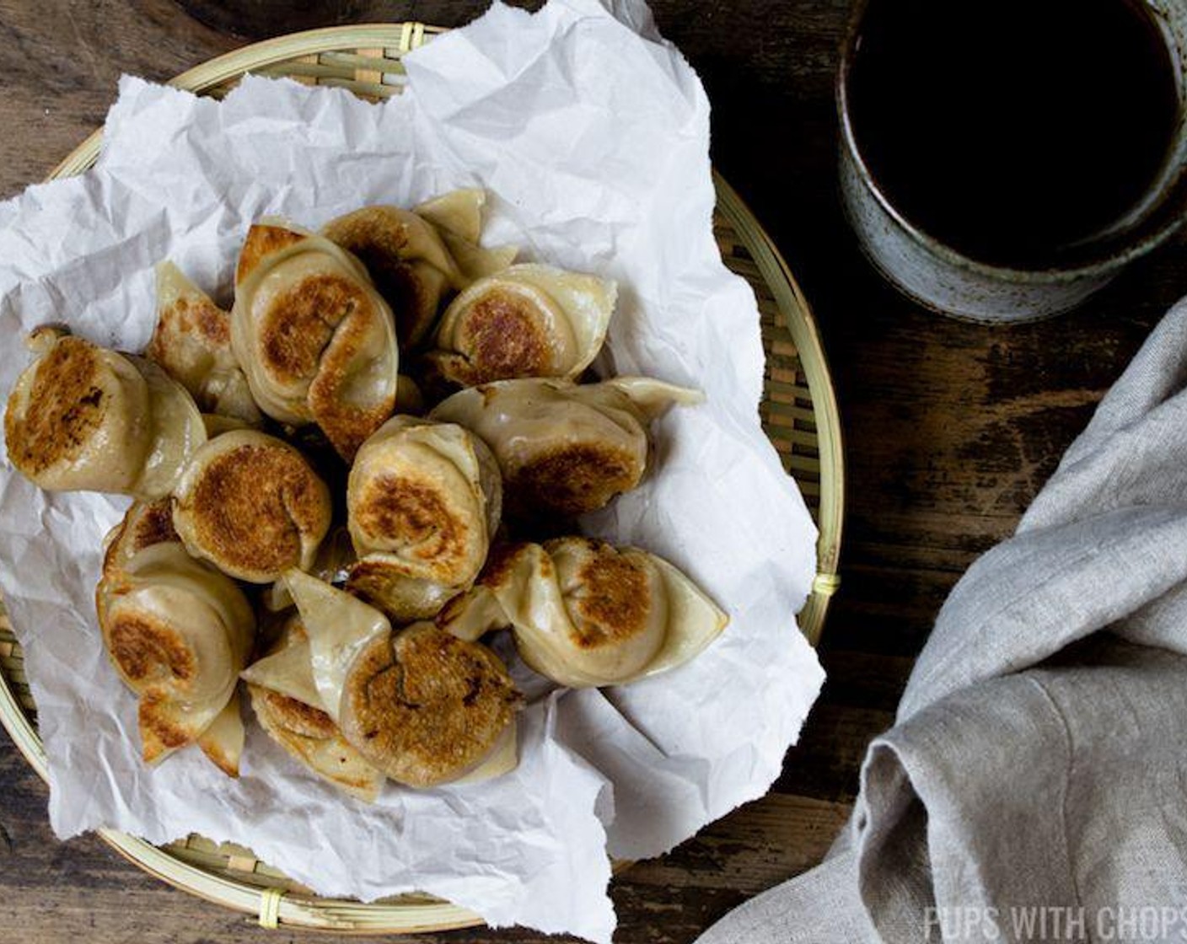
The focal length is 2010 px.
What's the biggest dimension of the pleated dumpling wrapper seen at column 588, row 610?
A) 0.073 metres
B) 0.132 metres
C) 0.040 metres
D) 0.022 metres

A

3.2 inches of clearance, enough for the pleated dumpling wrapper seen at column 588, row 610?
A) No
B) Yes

B

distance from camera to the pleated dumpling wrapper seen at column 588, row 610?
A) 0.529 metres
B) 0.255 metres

A

